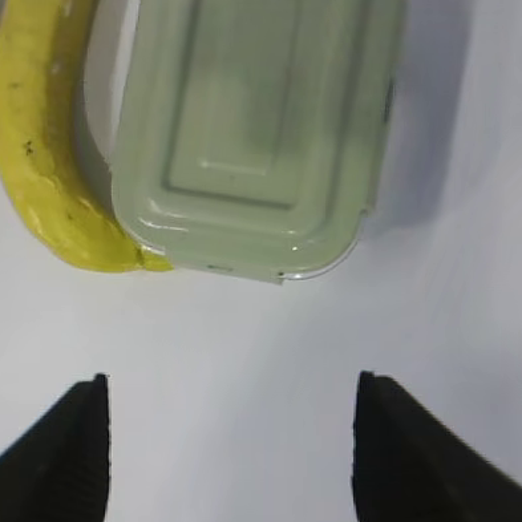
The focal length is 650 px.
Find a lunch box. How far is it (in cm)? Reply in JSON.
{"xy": [258, 122], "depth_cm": 24.9}
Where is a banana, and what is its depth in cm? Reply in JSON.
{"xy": [52, 164], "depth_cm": 29.3}
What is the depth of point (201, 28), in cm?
25.6
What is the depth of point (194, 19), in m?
0.256
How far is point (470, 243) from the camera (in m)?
0.289
